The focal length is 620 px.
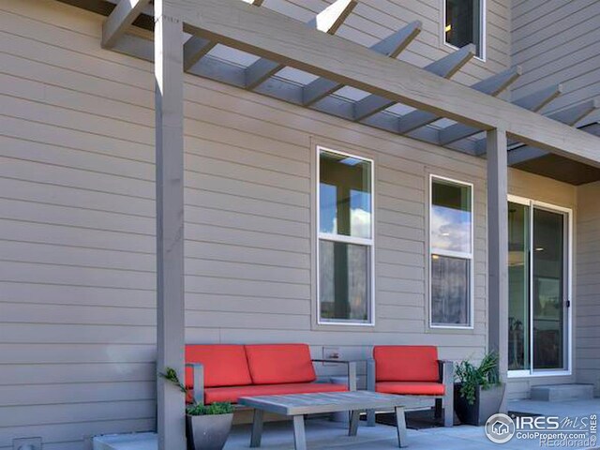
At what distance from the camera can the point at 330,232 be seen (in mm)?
5602

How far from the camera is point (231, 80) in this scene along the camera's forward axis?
4.94m

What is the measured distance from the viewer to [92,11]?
4.31 metres

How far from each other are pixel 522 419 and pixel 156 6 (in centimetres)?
422

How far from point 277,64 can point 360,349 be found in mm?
2615

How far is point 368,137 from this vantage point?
19.5ft

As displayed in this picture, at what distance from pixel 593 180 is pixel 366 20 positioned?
145 inches

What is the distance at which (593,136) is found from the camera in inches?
239

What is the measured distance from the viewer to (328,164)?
224 inches

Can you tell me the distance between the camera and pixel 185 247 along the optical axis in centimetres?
462

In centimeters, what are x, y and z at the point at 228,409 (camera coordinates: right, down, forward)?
(-41, 105, 357)

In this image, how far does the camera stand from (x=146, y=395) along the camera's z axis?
434cm

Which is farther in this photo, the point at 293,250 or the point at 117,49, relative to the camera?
the point at 293,250

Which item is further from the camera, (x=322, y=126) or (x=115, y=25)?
(x=322, y=126)

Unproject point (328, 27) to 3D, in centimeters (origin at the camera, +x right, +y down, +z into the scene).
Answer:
(19, -131, 416)

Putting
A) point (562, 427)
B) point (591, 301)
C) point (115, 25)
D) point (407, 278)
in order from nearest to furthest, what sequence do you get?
point (115, 25) < point (562, 427) < point (407, 278) < point (591, 301)

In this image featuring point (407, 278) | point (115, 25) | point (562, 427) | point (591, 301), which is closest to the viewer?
point (115, 25)

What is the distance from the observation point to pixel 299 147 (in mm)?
5422

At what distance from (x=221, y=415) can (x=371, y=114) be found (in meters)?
3.16

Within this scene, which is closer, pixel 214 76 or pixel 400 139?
pixel 214 76

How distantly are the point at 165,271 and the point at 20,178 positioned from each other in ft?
4.29

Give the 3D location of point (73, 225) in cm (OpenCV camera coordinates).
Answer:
(-150, 0, 413)

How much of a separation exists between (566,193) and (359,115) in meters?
3.59
